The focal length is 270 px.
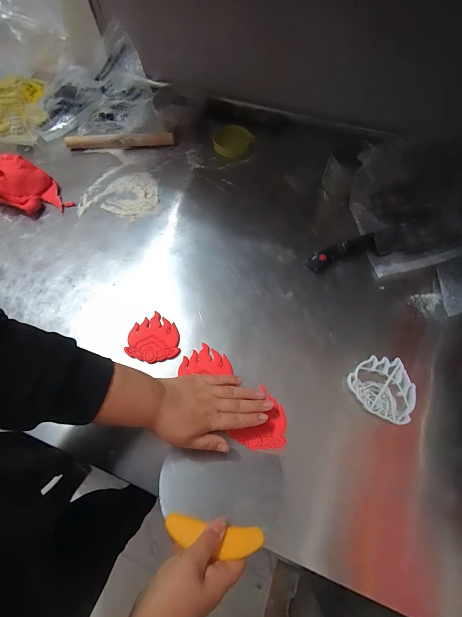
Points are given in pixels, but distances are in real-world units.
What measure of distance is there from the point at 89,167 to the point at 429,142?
663mm

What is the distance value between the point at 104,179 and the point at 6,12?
43.8 centimetres

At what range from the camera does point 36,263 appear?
50.2 cm

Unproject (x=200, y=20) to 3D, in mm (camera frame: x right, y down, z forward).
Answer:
(-70, -671, 634)

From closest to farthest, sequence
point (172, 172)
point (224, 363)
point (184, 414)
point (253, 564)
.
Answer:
point (184, 414), point (224, 363), point (172, 172), point (253, 564)

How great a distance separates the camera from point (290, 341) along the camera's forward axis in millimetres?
443

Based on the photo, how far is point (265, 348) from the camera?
44.4 centimetres

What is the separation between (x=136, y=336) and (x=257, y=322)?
19.9cm

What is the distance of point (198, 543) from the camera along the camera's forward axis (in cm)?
28.8

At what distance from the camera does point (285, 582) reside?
94.2cm

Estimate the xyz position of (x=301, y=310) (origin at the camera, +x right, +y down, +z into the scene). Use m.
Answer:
(0.120, 0.003, 0.462)

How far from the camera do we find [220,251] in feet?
1.67

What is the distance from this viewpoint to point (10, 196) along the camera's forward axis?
52.8cm

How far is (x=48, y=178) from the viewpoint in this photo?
1.854 feet

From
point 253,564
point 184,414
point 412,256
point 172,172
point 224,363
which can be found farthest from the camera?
point 253,564

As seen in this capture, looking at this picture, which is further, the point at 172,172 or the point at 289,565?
the point at 289,565

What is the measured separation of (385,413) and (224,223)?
0.42 metres

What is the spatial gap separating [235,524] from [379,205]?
22.83 inches

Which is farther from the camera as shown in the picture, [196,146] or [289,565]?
[289,565]

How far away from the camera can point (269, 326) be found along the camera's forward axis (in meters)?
0.46

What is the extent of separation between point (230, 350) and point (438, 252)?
1.336ft

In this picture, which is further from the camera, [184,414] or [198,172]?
[198,172]

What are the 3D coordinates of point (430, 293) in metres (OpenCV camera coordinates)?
(0.345, -0.025, 0.469)
